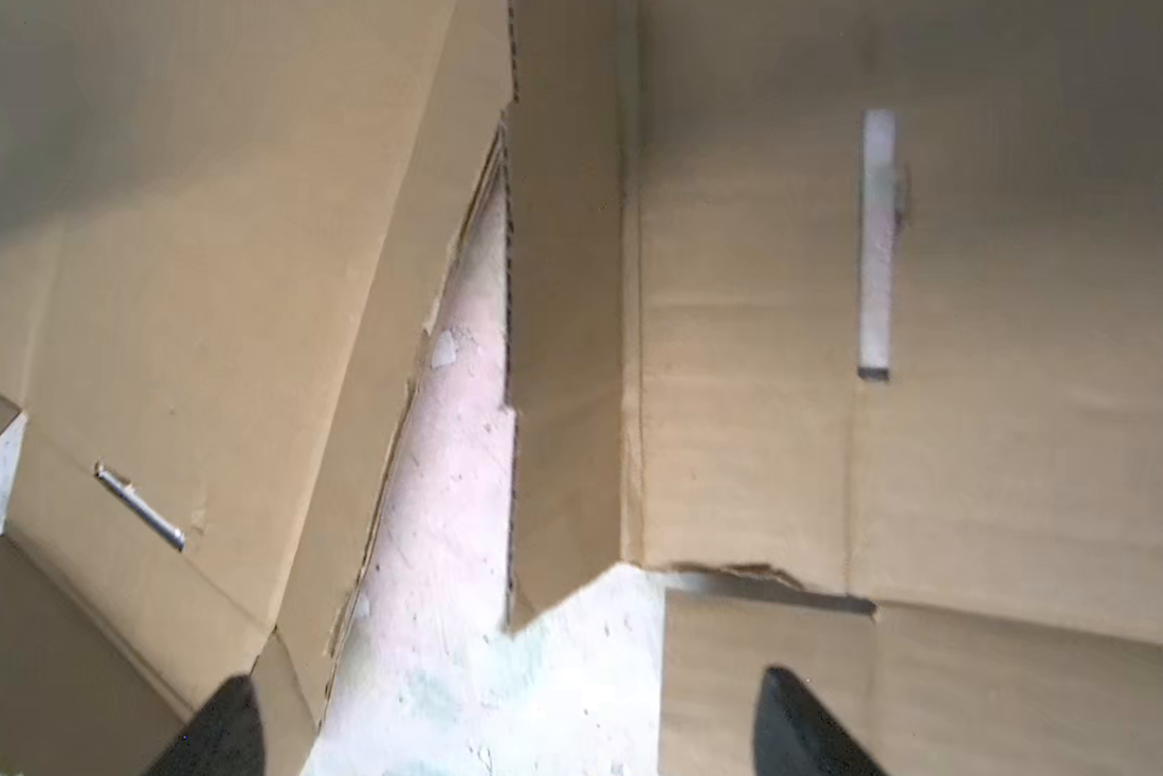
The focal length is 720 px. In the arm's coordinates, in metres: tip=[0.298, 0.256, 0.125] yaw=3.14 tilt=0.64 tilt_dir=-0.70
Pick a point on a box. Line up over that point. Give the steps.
Box: pixel (1139, 537)
Going straight down, the gripper lands at: (692, 474)
Offset right in the picture ≈ 0.091 m
Offset up in the picture ≈ 0.000 m
Picture right, in the arm's axes = (cos(yaw), sin(yaw)) = (cos(3.14), sin(3.14)) = (-1.000, 0.002)
Picture up, in the arm's axes = (-sin(yaw), cos(yaw)) = (-0.002, -1.000)
Move = offset right × picture right + offset up × picture up = 0.091 × (-1.000, 0.002) + 0.000 × (-0.002, -1.000) = (-0.091, 0.000) m
Goal = tip + move = (0.298, 0.256) + (-0.091, 0.000) = (0.207, 0.256) m
Distance to move = √((-0.091)² + 0.000²) = 0.091 m
Lined up before the move (within 0.02 m)? 0.091 ≥ 0.02, so no
